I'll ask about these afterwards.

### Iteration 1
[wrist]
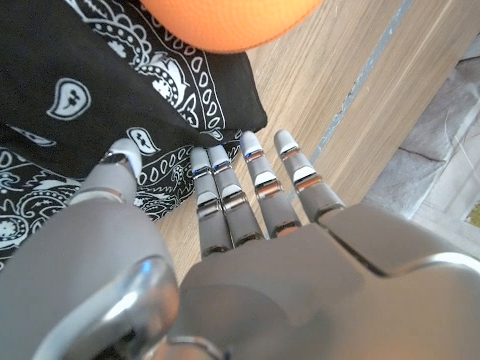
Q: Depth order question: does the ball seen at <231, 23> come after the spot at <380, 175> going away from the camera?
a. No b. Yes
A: a
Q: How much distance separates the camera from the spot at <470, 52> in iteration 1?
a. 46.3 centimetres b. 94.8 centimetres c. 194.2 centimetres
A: a
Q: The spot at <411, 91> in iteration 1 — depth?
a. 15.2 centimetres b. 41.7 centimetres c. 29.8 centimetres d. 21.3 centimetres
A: b

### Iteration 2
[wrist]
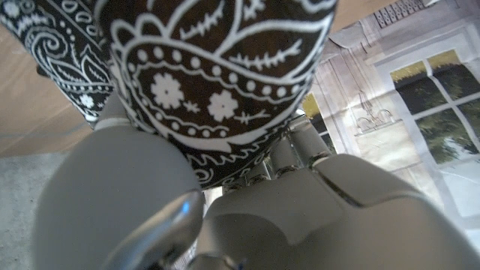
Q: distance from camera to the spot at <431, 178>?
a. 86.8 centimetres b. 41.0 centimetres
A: b
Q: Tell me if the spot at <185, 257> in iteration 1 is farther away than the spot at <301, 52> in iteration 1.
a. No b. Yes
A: b
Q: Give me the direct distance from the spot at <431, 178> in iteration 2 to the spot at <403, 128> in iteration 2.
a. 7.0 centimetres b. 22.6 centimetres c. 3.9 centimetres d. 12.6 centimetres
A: d

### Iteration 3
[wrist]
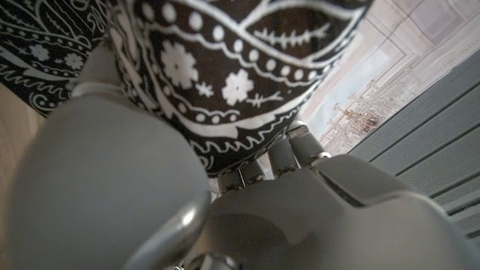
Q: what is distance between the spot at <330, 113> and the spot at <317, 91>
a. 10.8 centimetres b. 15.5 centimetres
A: a
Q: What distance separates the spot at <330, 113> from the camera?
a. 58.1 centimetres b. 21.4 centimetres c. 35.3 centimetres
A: a
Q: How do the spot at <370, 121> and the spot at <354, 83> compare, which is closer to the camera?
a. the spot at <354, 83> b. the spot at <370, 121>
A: a
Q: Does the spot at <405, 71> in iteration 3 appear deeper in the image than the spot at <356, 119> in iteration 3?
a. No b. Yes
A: a
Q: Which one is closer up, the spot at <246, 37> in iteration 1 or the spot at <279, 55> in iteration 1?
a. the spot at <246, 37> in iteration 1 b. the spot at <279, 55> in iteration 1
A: a
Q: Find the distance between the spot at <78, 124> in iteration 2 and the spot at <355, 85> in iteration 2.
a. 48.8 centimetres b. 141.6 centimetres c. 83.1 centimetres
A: c
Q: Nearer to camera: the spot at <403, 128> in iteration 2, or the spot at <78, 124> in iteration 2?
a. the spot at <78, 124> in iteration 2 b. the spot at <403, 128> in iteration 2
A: b
